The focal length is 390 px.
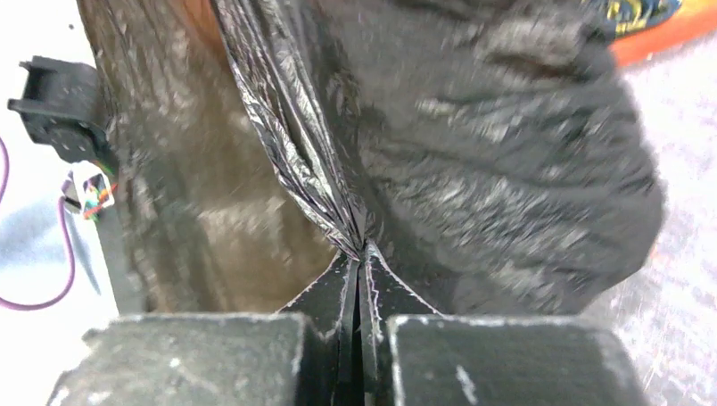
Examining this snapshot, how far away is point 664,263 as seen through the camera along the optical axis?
1.177 ft

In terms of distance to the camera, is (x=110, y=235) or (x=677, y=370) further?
(x=110, y=235)

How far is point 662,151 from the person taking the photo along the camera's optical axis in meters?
0.40

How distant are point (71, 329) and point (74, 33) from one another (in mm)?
470

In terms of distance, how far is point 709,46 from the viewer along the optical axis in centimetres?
43.0

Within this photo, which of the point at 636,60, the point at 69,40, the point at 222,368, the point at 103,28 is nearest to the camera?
the point at 222,368

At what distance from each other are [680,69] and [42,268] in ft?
2.57

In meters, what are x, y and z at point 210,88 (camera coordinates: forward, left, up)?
(0.205, 0.079, 0.061)

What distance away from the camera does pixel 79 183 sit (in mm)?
507

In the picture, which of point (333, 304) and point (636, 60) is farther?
point (636, 60)

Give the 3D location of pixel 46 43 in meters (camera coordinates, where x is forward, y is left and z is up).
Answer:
(0.619, 0.500, 0.256)

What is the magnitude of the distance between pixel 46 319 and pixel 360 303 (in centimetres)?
51.7

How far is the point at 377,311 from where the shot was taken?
80 mm

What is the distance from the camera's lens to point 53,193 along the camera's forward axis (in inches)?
20.04

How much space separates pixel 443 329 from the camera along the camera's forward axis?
0.03 m

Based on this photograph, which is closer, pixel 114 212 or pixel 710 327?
pixel 710 327

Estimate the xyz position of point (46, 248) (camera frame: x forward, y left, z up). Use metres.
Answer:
(0.479, 0.387, -0.057)

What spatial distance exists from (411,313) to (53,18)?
0.79 m

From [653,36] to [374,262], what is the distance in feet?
1.52

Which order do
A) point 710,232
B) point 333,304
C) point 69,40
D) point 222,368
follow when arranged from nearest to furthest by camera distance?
1. point 222,368
2. point 333,304
3. point 710,232
4. point 69,40

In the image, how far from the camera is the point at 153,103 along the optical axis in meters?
0.21

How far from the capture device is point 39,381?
418 millimetres

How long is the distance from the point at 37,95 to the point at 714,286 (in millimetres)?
653
